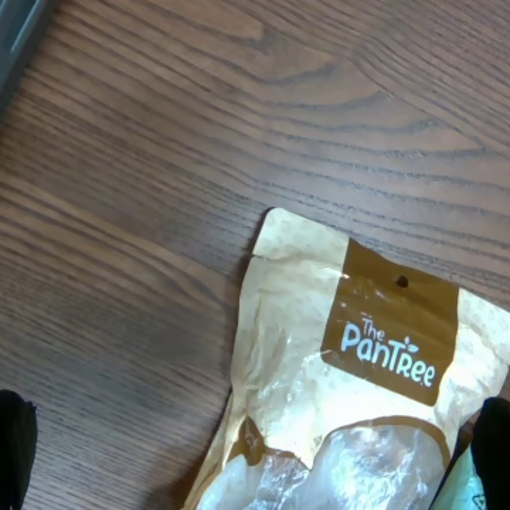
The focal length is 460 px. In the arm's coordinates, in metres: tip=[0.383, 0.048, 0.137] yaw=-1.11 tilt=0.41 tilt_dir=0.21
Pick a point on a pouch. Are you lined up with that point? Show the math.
Pouch: at (360, 370)
Spot straight below the gripper: (215, 305)
Offset right in the image ≈ 0.066 m
Offset up in the image ≈ -0.025 m
Image right, in the arm's axes = (cos(yaw), sin(yaw)) = (cos(-1.11), sin(-1.11)) = (0.445, -0.896)
Image up, in the arm's axes = (-sin(yaw), cos(yaw)) = (0.896, 0.445)
Move = offset right * image right + offset up * image up = 0.066 * (0.445, -0.896) + (-0.025) * (0.896, 0.445) = (0.007, -0.070) m
Target = tip + move = (0.383, 0.048) + (0.007, -0.070) = (0.390, -0.022) m
Length of the move = sqrt(0.007^2 + (-0.070)^2) = 0.070 m
Lined up (within 0.02 m)? 0.070 >= 0.02, so no
